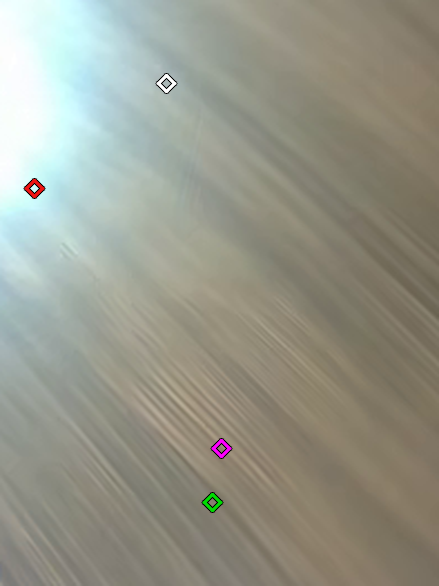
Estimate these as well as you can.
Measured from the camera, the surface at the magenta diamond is 37.4 centimeters away.
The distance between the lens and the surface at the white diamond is 42.5 centimeters.
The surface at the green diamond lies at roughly 36.8 centimeters from the camera.
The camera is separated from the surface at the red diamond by 41.0 centimeters.
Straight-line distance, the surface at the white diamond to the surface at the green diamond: 23.6 centimeters.
